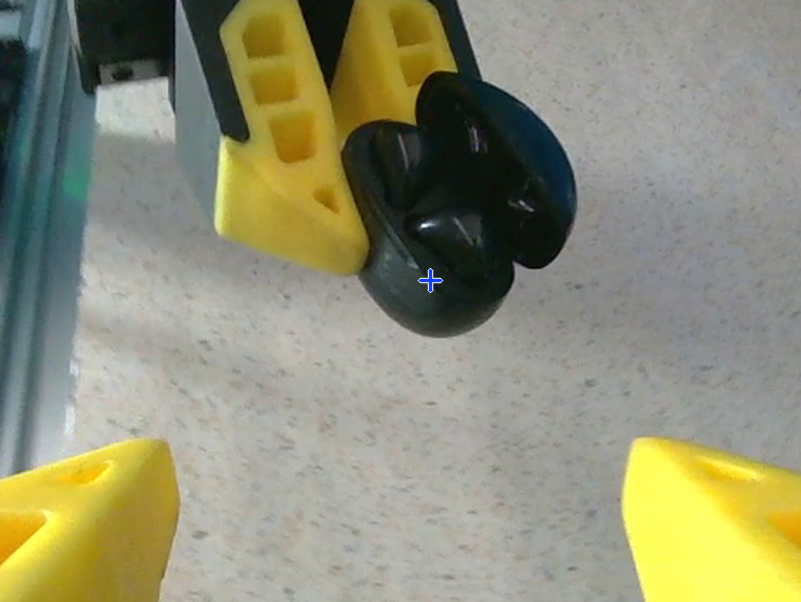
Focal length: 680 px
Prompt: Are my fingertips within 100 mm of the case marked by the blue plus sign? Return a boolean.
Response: True

